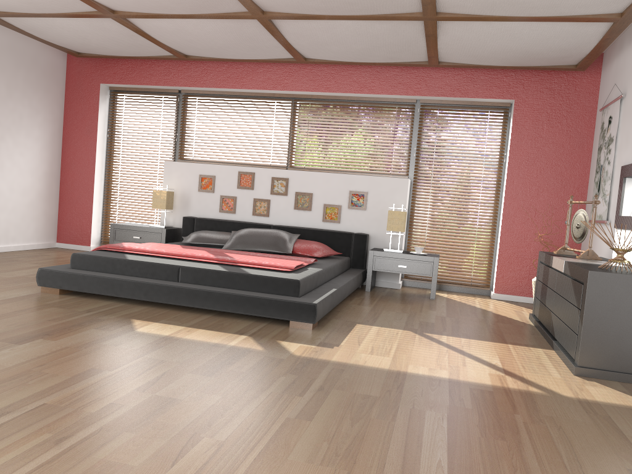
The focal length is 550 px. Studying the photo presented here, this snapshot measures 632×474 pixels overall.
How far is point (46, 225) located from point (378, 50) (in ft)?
15.1

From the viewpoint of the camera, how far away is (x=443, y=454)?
1.96 meters

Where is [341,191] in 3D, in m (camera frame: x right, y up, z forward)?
(0.28, 0.50, 6.06)

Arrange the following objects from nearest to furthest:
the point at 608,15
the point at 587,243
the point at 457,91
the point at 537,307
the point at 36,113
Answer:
1. the point at 608,15
2. the point at 537,307
3. the point at 587,243
4. the point at 457,91
5. the point at 36,113

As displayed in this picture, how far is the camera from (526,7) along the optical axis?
12.5ft

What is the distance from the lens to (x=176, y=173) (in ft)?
21.4

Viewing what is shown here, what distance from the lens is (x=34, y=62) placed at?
6.39 meters

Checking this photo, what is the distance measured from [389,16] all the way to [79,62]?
4.38 meters

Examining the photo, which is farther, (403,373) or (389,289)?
(389,289)

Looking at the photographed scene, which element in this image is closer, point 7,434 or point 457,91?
point 7,434

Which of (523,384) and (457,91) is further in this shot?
(457,91)

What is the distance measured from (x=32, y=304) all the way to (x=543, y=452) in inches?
129

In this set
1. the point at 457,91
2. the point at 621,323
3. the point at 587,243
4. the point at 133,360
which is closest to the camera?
the point at 133,360

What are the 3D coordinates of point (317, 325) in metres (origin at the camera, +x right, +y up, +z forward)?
(0.01, -0.62, 3.84)

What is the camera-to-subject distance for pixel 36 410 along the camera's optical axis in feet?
6.68

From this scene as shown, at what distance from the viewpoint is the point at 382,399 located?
248 cm

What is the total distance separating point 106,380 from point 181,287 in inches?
58.6

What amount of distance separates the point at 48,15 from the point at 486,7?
386 centimetres

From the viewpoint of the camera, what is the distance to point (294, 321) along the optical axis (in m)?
3.69

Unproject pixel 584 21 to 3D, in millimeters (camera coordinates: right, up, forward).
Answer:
(1987, 1594, 4046)

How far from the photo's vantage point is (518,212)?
5.74 m

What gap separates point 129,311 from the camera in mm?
3767

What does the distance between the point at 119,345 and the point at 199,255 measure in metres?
1.53
